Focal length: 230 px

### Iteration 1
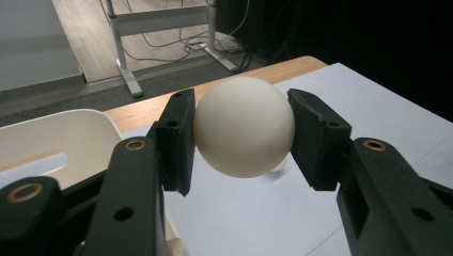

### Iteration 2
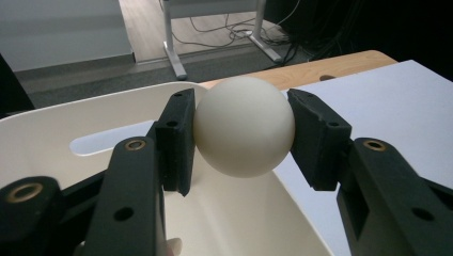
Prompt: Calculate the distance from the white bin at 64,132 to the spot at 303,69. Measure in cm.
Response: The distance is about 52.3 cm.

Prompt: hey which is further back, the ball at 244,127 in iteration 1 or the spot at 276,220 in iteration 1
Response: The spot at 276,220 in iteration 1 is farther.

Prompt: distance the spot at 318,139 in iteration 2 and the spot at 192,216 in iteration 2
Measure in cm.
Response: Best guess: 22.7 cm.

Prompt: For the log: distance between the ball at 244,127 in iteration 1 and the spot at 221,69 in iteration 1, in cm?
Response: Just about 191.9 cm.

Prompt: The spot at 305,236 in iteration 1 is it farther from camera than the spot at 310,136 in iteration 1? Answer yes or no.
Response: Yes

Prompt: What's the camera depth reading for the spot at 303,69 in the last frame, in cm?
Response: About 57.2 cm.

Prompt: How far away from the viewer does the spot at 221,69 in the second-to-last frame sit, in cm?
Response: About 195.2 cm.

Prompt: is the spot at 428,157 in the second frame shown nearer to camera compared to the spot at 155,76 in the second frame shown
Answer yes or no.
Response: Yes

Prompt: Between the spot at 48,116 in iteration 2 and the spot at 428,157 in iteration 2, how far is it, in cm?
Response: Close to 50.4 cm.

